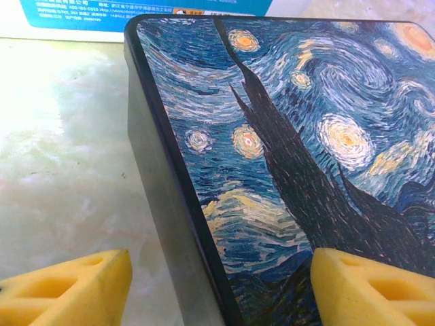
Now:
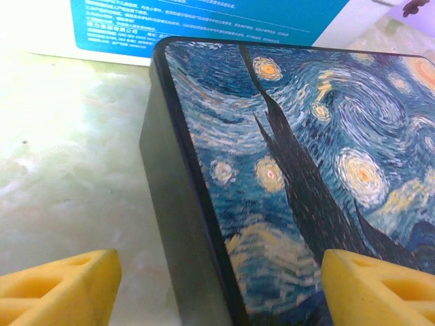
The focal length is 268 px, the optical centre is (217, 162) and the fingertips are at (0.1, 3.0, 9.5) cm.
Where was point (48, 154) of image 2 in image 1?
[12, 131]
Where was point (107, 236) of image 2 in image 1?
[76, 204]
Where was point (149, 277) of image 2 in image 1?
[121, 239]
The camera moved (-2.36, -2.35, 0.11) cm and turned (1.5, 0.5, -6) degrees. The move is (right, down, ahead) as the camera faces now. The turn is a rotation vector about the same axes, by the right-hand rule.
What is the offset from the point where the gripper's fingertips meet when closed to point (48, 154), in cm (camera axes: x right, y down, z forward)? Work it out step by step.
Match in image 1: (12, 131)
Lens distortion: small
Corrected for the turn = (12, 131) rotated by (-1.5, -0.5, 6) degrees = (13, 116)
Shift in y = 116 - 154 = -38 px
Pixels from centre = 116 - 162 = -46 px
Depth = (focal length × move down - pixels from centre × move ahead) / shift = (268 × (-2.35) - (-46) × 0.11) / (-38) = (-629.8 - (-5.06)) / (-38) = -624.74 / (-38) = 16.4 cm
Right of the camera ≈ -10.5 cm
Down from the camera ≈ -0.5 cm
Offset = (right, down, depth) - fingertips = (-10.5, -0.5, 16.4) - (0.1, 3.0, 9.5) = (-10.6, -3.5, 6.9) cm
Between the fingers? no
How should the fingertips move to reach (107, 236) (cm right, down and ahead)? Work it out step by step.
Match in image 1: (76, 204)
Lens distortion: small
Corrected for the turn = (76, 204) rotated by (-1.5, -0.5, 6) degrees = (68, 196)
Shift in y = 196 - 236 = -40 px
Pixels from centre = 196 - 162 = 34 px
Depth = (focal length × move down - pixels from centre × move ahead) / shift = (268 × (-2.35) - 34 × 0.11) / (-40) = (-629.8 - 3.74) / (-40) = -633.54 / (-40) = 15.8 cm
Right of the camera = (x - centre x) × depth / focal length = (107 - 217) × 15.8 / 268 = -6.5 cm
Down from the camera = (y - centre y) × depth / focal length = (236 - 162) × 15.8 / 268 = 4.4 cm
Offset = (right, down, depth) - fingertips = (-6.5, 4.4, 15.8) - (0.1, 3.0, 9.5) = (-6.6, 1.4, 6.3) cm
Between the fingers? no
